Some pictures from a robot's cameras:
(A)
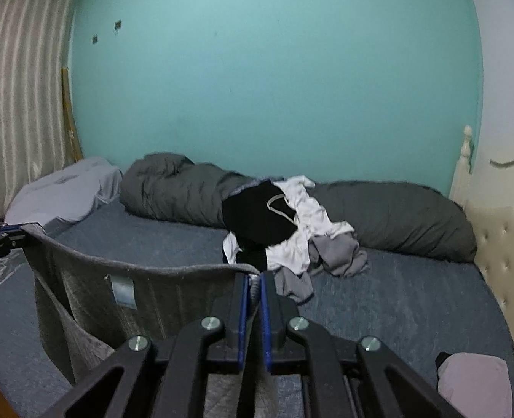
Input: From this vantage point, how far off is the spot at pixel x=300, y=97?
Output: 104.9 centimeters
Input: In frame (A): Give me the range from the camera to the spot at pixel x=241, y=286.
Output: 10.3 centimeters
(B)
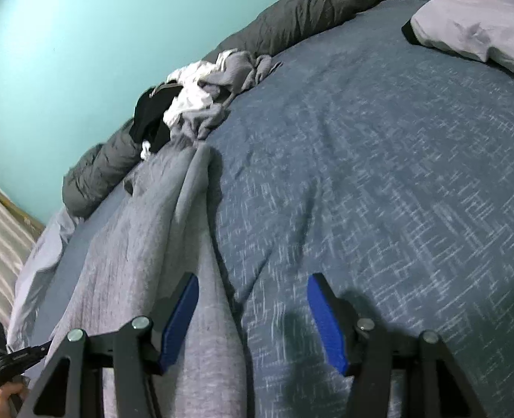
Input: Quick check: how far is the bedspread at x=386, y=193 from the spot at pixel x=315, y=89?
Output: 27.5 centimeters
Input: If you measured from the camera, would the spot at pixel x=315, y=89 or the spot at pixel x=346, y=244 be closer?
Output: the spot at pixel x=346, y=244
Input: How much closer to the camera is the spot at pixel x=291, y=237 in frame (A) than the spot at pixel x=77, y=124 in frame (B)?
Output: 28.0 centimeters
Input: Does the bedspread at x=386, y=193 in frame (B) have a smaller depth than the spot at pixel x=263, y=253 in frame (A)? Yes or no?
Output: yes
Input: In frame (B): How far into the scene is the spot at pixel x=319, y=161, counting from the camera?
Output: 23.5 centimeters
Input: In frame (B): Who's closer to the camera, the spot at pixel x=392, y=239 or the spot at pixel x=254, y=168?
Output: the spot at pixel x=392, y=239
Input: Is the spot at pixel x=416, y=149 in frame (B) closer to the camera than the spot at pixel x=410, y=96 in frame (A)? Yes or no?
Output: yes
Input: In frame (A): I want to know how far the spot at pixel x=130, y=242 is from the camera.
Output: 88.2 centimeters
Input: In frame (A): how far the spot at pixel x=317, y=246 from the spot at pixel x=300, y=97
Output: 73.5 centimeters
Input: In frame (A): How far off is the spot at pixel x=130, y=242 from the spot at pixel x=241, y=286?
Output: 95.0 centimeters
